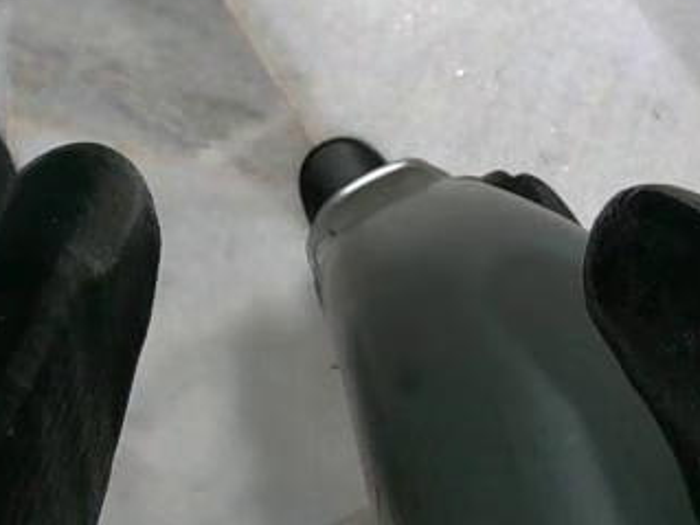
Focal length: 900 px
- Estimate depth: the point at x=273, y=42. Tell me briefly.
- 595 millimetres or so.
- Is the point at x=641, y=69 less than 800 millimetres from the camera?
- yes
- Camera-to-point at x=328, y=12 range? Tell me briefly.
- Looks like 592 millimetres.
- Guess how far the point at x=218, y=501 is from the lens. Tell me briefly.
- About 653 millimetres from the camera.
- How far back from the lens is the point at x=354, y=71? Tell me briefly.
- Close to 600 millimetres.
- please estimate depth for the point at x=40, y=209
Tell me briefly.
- Roughly 81 millimetres from the viewpoint.
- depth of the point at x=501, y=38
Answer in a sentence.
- It's 599 millimetres away.
